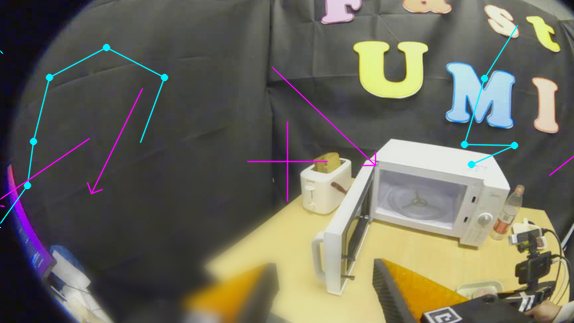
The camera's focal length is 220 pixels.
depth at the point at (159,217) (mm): 740
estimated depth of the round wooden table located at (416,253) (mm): 485
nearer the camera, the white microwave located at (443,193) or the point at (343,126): white microwave located at (443,193)
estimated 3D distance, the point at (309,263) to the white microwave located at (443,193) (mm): 560
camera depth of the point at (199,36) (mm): 738
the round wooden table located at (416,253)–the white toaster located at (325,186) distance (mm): 400
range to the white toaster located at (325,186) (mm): 722
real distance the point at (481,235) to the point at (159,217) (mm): 1170
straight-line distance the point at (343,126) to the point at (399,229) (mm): 632
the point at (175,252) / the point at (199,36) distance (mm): 1087
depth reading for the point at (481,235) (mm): 394
